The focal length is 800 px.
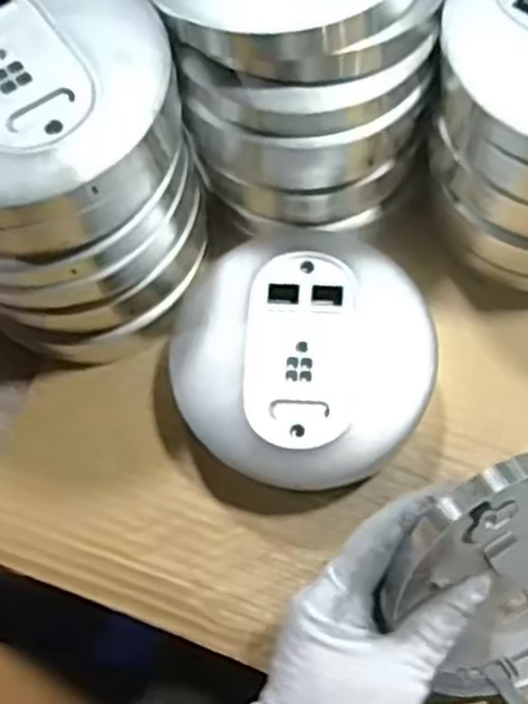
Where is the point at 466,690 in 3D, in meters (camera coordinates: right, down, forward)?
(0.100, 0.168, 0.374)

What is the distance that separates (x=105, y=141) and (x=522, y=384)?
252 millimetres

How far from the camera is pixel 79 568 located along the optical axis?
0.43m

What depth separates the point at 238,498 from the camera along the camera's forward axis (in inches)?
17.12

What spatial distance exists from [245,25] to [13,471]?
0.26m

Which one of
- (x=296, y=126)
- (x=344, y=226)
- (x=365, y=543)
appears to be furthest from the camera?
(x=344, y=226)

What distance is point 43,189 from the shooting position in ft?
1.12

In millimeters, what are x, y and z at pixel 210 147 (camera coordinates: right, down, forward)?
(-26, -105, 434)

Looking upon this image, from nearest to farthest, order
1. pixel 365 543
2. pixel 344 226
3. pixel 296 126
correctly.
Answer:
pixel 365 543 < pixel 296 126 < pixel 344 226

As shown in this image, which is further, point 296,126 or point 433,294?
point 433,294

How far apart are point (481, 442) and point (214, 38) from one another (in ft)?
0.80

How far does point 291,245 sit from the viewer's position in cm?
43.4

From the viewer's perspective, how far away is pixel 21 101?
13.82 inches

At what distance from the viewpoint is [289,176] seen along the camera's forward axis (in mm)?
438

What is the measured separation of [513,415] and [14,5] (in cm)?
31.1

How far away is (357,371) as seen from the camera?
401 millimetres

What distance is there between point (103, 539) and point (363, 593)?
16.7 centimetres

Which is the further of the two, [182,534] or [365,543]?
[182,534]

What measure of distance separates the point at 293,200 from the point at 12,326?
171 millimetres

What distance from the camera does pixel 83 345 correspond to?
1.517ft

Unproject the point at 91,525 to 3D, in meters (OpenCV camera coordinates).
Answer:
(-0.093, 0.095, 0.438)

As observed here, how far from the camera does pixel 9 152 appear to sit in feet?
1.12

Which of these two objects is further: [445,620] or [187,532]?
[187,532]
